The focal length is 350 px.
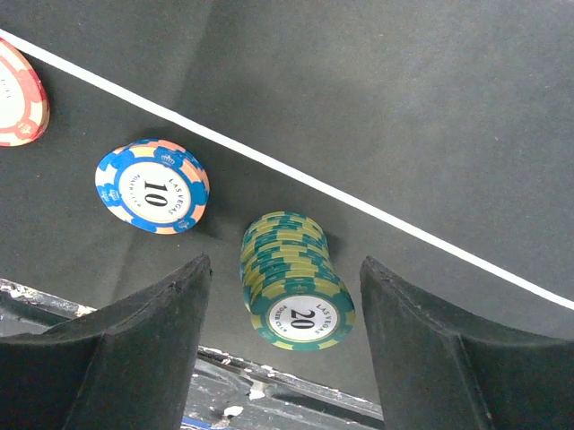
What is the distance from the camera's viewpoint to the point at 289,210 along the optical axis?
15.7 cm

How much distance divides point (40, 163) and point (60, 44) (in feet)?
0.17

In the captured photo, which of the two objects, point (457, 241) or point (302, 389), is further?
point (302, 389)

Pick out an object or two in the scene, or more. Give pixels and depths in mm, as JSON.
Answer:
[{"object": "black mat", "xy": [404, 107], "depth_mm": 129}]

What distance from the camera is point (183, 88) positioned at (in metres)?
0.13

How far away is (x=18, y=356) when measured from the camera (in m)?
0.04

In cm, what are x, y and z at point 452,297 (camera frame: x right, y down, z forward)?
(8.7, 4.2, 18.5)

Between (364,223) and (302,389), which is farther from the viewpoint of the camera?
(302,389)

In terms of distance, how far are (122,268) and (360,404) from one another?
0.20 metres

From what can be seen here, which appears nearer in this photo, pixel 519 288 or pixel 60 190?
pixel 60 190

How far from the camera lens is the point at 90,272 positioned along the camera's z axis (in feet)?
0.60

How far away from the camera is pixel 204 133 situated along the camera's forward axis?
0.14 metres

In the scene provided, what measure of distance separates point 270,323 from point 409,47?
0.11 m

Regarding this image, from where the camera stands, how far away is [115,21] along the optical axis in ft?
0.38

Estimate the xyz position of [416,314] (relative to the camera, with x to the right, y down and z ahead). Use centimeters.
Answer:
(3.2, 2.4, 8.6)

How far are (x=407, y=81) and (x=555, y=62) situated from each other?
49 mm

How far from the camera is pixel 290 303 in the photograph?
128 millimetres

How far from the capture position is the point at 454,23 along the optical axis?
113 mm
